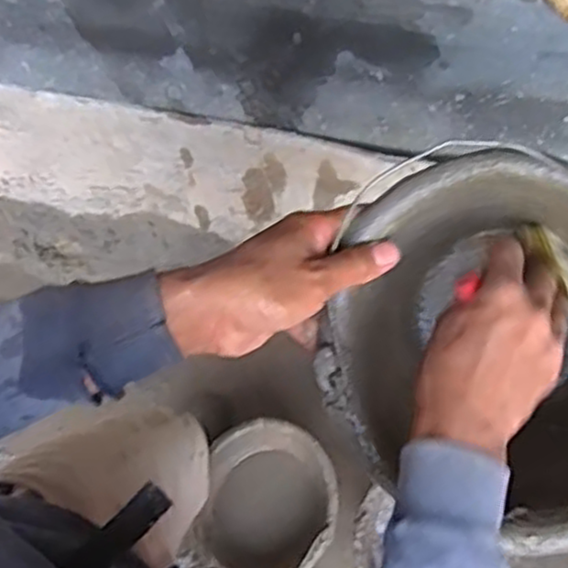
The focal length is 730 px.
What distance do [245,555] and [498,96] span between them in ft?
3.174

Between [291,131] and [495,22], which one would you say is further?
[291,131]

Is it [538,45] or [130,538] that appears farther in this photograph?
[538,45]

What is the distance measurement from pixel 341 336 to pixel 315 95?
1.548 ft

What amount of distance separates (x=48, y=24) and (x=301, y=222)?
56.2cm

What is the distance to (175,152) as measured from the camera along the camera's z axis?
108.9 centimetres

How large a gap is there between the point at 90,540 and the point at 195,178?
0.720 metres

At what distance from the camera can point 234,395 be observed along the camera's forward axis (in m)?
1.552

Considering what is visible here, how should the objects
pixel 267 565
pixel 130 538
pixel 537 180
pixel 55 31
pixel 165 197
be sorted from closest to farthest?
1. pixel 537 180
2. pixel 130 538
3. pixel 55 31
4. pixel 165 197
5. pixel 267 565

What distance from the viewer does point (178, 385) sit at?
155.1 centimetres

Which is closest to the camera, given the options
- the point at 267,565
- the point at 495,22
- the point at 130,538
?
the point at 130,538

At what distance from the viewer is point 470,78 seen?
78.5 centimetres

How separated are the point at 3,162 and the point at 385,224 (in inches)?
37.62

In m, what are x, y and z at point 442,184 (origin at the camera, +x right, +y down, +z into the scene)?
(0.106, -0.067, 0.483)

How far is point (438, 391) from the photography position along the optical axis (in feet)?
1.468

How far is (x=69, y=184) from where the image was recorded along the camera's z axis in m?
1.276

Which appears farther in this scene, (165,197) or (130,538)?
(165,197)

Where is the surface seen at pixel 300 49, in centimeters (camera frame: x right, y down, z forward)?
(1.8, -26.3, 80.0)

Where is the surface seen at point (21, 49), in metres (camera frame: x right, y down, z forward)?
(-0.334, -0.300, 0.939)

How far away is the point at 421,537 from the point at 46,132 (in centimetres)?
91.3

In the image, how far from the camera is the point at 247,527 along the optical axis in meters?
1.420

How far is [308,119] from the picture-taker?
0.945 m

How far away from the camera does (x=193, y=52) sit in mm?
857
